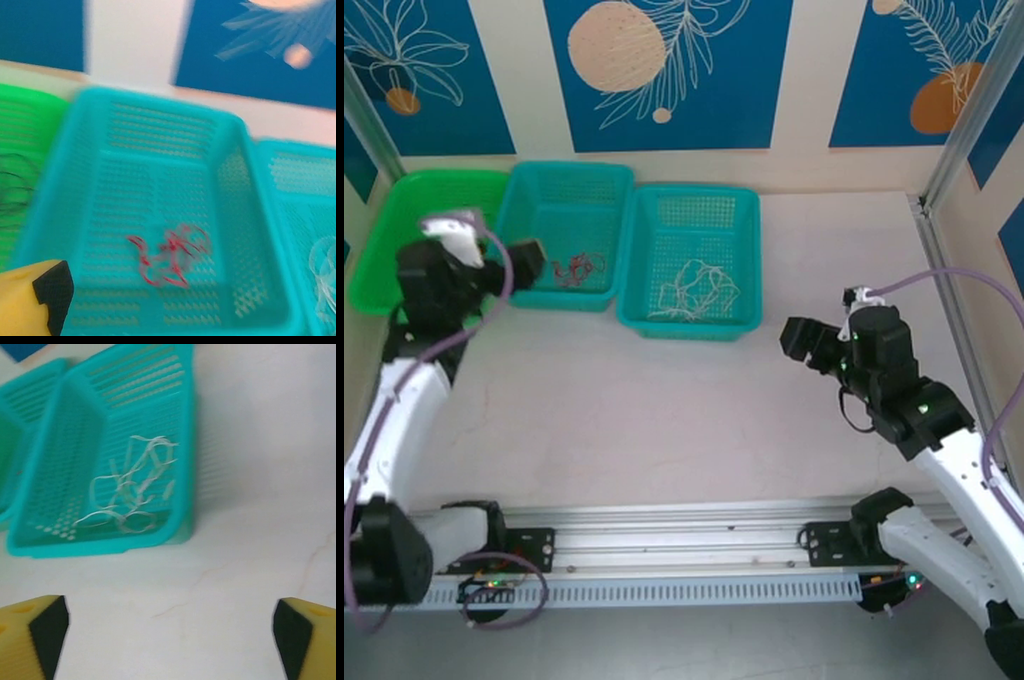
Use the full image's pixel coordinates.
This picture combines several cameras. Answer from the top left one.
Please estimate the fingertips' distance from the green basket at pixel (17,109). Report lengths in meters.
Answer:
approximately 0.437 meters
